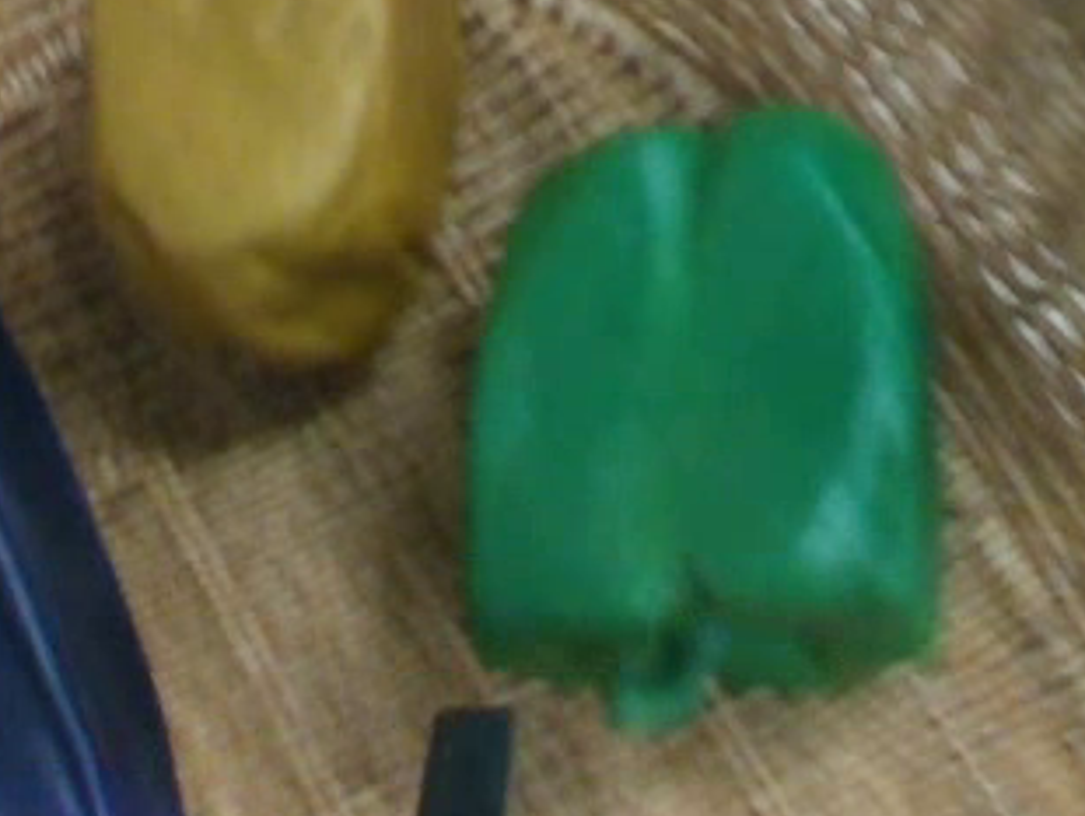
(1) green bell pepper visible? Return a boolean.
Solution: true
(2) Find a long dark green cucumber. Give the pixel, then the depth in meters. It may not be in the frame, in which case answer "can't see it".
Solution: can't see it
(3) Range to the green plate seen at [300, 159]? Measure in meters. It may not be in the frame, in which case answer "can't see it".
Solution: can't see it
